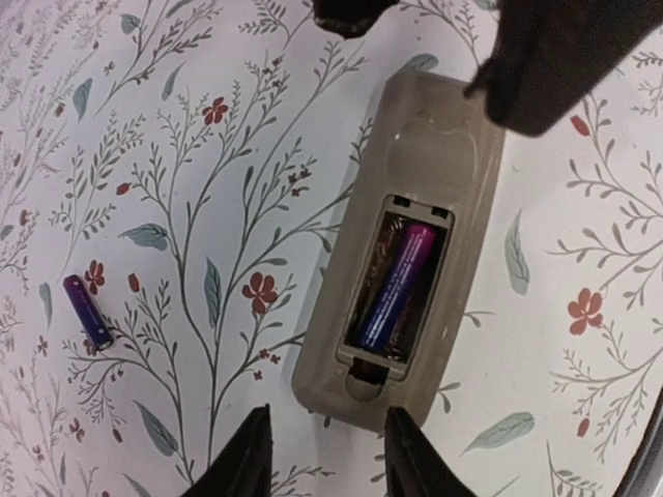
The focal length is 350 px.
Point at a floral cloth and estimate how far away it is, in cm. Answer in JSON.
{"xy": [182, 137], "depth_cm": 15.6}
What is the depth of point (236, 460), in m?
0.065
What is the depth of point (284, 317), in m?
0.135
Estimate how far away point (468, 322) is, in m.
0.122
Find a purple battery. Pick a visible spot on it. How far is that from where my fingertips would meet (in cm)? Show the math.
Where the fingertips would meet: at (329, 422), depth ≈ 9.4 cm
Purple battery: at (390, 300), depth ≈ 11.0 cm
Ahead = object depth - fingertip depth = 11.0 - 9.4 = 1.6 cm
Right of the fingertips ≈ 1.9 cm
Down from the fingertips ≈ -3.4 cm
Distance = √(ahead² + right² + down²) = √(1.6² + 1.9² + (-3.4)²) = 4.2 cm
